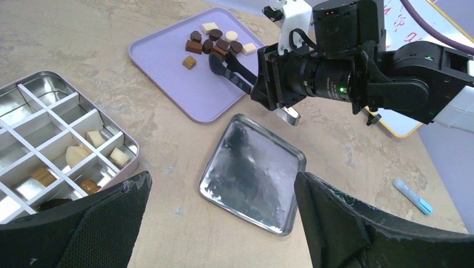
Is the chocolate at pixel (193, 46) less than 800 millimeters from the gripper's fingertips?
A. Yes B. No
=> A
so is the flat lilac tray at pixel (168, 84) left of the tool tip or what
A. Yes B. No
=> A
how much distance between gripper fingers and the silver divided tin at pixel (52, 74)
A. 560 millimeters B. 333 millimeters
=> B
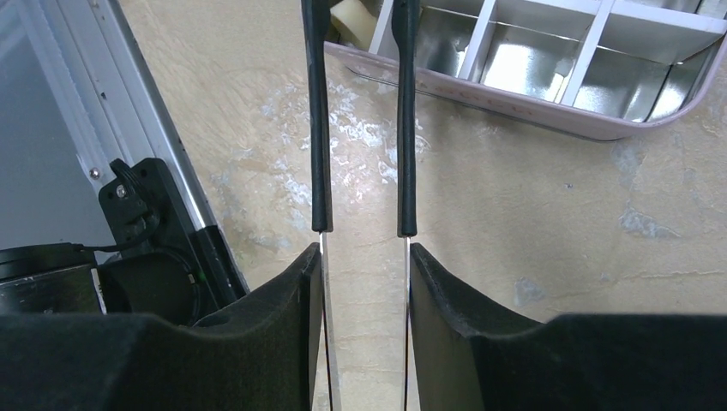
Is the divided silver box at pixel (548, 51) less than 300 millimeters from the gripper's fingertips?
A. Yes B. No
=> A
